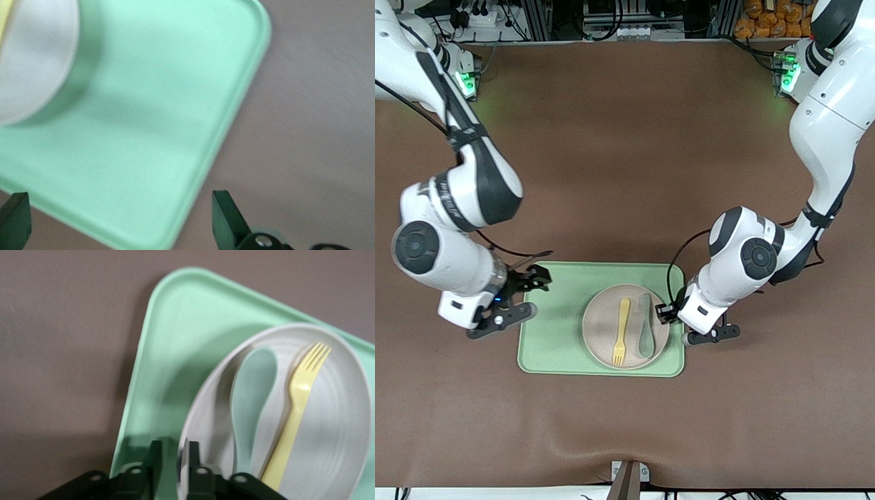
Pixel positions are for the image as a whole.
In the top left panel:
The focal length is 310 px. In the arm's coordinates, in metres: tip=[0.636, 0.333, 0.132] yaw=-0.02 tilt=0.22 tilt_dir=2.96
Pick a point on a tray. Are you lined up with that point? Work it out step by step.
Tray: at (164, 123)
Spot straight below the gripper: (159, 137)
Error right in the image ≈ 0.006 m
Error up in the image ≈ 0.013 m
Image right, in the arm's axes = (cos(yaw), sin(yaw)) = (cos(-0.02), sin(-0.02)) = (1.000, -0.020)
Image up, in the arm's axes = (-sin(yaw), cos(yaw)) = (0.020, 1.000)
Move = error right * image right + error up * image up = 0.006 * (1.000, -0.020) + 0.013 * (0.020, 1.000) = (0.006, 0.013) m
Goal = tip + move = (0.636, 0.333) + (0.006, 0.013) = (0.642, 0.346) m
Distance to move = sqrt(0.006^2 + 0.013^2) = 0.014 m
Lined up (within 0.02 m)? 0.014 < 0.02, so yes
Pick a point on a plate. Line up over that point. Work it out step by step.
Plate: at (36, 51)
Spot straight below the gripper: (159, 137)
Error right in the image ≈ -0.117 m
Error up in the image ≈ 0.081 m
Image right, in the arm's axes = (cos(yaw), sin(yaw)) = (cos(-0.02), sin(-0.02)) = (1.000, -0.020)
Image up, in the arm's axes = (-sin(yaw), cos(yaw)) = (0.020, 1.000)
Move = error right * image right + error up * image up = -0.117 * (1.000, -0.020) + 0.081 * (0.020, 1.000) = (-0.115, 0.083) m
Goal = tip + move = (0.636, 0.333) + (-0.115, 0.083) = (0.521, 0.416) m
Distance to move = sqrt((-0.115)^2 + 0.083^2) = 0.142 m
Lined up to begin with (within 0.02 m)? 0.142 >= 0.02, so no
